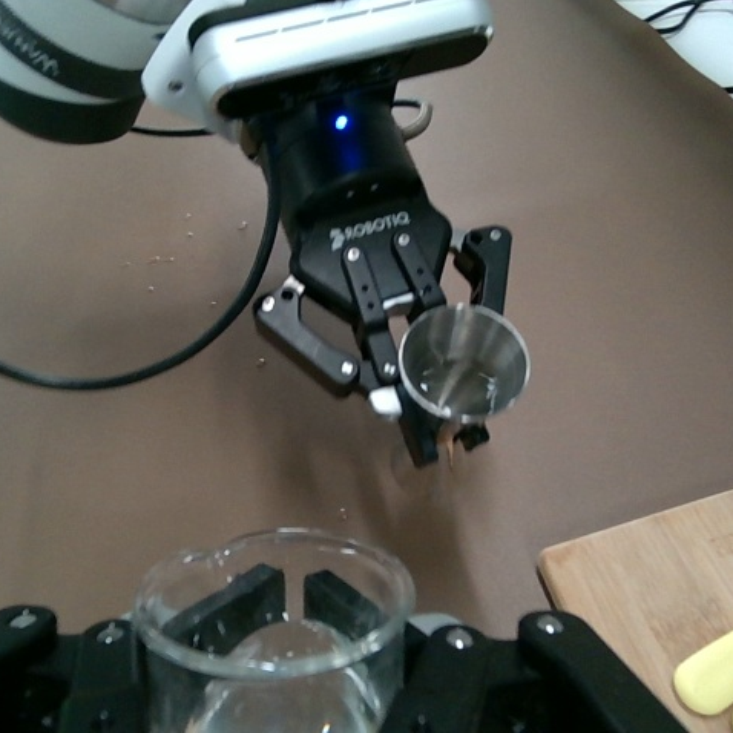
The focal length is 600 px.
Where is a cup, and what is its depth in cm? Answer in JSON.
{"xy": [269, 632], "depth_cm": 13.2}
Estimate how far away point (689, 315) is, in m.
0.413
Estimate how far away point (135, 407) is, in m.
0.462
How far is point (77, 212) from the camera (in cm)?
64.3
